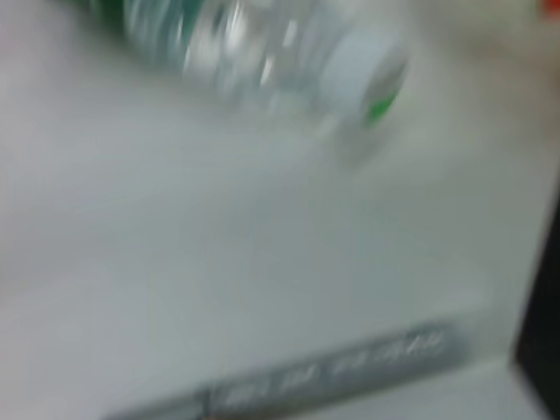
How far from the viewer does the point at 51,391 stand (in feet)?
0.93

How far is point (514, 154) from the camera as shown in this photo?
12.69 inches

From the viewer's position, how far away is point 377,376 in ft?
0.87

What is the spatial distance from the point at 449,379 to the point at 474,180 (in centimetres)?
8.1

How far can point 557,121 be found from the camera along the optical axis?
32.9cm

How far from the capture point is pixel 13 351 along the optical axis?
0.29 m

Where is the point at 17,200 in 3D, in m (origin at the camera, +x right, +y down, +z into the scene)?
(-0.094, -0.003, 0.329)

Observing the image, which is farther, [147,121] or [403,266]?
[147,121]

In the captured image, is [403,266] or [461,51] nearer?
[403,266]

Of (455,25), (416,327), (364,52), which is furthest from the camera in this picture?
(455,25)

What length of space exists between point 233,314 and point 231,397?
3.7 centimetres

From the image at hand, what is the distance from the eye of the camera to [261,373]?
0.27 metres

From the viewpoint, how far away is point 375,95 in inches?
12.55

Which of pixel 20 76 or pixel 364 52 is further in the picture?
pixel 20 76

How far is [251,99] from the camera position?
0.35 meters

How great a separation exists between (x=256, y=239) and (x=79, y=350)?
2.73 inches

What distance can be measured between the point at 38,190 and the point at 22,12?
3.85 inches

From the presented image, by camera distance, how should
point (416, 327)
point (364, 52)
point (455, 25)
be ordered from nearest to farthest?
point (416, 327), point (364, 52), point (455, 25)

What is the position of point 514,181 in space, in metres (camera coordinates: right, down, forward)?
(0.086, -0.010, 0.315)

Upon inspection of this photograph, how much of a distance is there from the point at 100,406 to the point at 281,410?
5.8 centimetres

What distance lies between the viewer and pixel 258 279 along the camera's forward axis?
30.0 cm

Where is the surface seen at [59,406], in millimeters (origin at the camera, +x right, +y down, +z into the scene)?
(-68, 62, 279)
